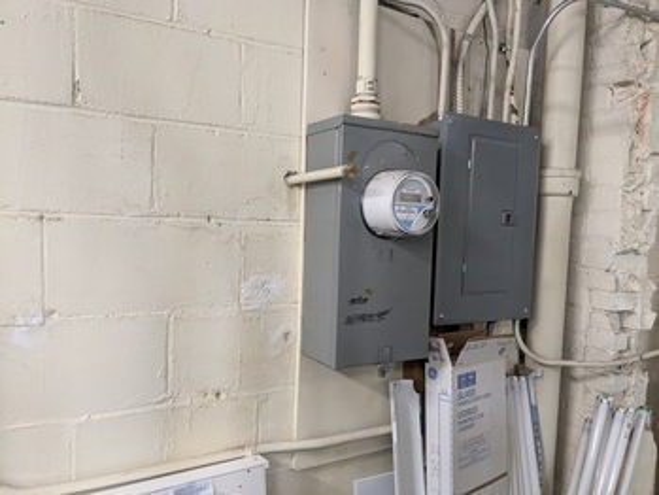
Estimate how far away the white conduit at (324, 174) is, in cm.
110.5
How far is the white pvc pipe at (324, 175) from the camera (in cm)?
110.5
